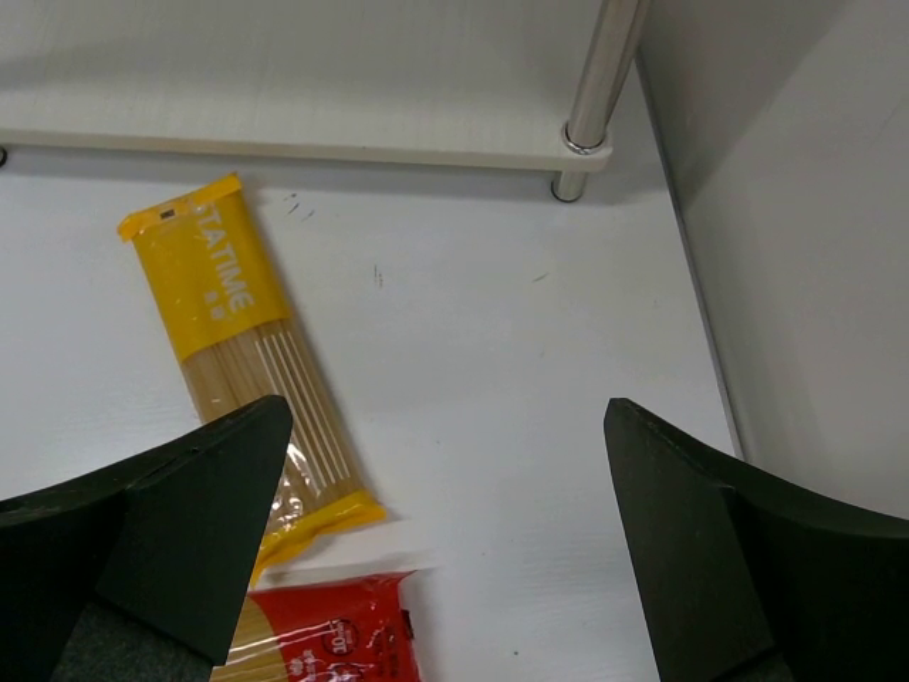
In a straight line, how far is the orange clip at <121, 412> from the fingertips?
There isn't an orange clip in this view.
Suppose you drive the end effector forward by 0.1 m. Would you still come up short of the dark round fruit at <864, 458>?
I don't see any dark round fruit in this image.
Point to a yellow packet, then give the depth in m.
<249, 357>, 0.372 m
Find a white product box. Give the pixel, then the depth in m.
This photo doesn't show any white product box.
